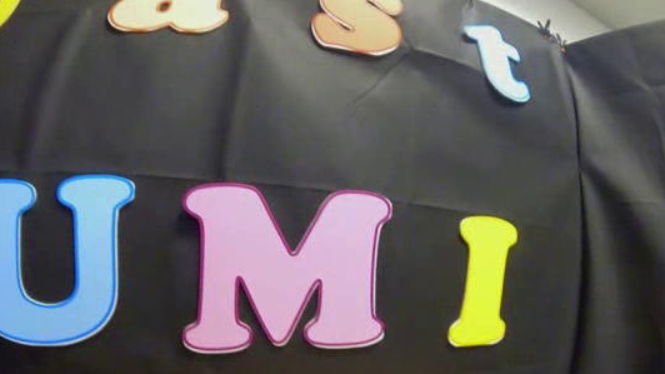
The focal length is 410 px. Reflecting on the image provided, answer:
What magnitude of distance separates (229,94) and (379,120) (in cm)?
29.1

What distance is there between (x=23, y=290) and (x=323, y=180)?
59.1 cm

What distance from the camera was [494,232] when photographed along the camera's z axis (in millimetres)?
819

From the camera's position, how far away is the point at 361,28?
814 mm

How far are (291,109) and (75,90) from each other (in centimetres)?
42.2

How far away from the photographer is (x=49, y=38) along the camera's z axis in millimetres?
631

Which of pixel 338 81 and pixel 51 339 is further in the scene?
pixel 338 81

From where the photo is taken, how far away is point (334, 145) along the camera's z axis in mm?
745

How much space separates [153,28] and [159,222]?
1.506ft

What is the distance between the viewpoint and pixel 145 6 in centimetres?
71.7

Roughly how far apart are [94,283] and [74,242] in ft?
0.293

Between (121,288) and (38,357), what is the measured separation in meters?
0.241

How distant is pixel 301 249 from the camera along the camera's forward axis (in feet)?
2.236

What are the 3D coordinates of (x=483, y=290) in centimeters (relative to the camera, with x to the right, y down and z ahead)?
(32.4, 23.8, 78.1)

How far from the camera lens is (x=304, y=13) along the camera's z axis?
806mm

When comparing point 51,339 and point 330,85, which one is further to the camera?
point 330,85

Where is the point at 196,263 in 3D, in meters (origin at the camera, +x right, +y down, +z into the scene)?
(-0.231, 0.139, 0.640)

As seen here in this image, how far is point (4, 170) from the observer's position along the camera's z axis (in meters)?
0.560

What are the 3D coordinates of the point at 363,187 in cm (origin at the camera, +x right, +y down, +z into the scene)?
(5.6, -0.1, 74.3)

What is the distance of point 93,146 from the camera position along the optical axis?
0.626 meters
